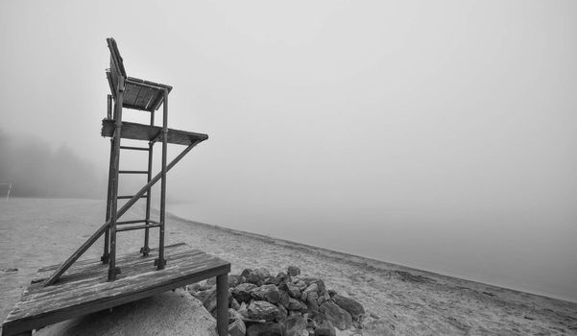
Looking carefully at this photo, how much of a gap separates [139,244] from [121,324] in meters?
11.5

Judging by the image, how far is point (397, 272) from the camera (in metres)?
11.8

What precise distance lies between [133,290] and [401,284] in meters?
10.2

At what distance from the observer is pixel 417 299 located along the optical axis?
27.2 feet

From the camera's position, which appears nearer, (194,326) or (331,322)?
(194,326)

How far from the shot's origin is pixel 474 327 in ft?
21.6

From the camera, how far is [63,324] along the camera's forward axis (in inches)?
134

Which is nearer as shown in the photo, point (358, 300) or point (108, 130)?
point (108, 130)

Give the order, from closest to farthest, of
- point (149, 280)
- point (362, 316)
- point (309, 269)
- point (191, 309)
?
point (149, 280) → point (191, 309) → point (362, 316) → point (309, 269)

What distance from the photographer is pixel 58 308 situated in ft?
8.16

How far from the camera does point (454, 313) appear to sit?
290 inches

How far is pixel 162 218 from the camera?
12.2 feet

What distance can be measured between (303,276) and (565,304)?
10864mm

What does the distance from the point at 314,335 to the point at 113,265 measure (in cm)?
398

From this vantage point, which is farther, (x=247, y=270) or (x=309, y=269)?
(x=309, y=269)

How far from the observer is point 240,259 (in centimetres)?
1138

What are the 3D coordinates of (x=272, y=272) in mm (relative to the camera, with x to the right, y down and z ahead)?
(-691, 4410, 9820)

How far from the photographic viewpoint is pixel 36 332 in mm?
3357

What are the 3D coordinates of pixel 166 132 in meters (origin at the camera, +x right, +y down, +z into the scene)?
(-1.96, -0.56, 3.72)

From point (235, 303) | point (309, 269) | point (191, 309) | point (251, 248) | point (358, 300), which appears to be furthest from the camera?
point (251, 248)

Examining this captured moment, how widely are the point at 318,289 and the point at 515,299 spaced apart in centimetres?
939

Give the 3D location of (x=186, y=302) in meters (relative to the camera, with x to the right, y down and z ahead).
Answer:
(-1.73, 2.29, 3.94)

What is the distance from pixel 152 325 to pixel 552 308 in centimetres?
1372
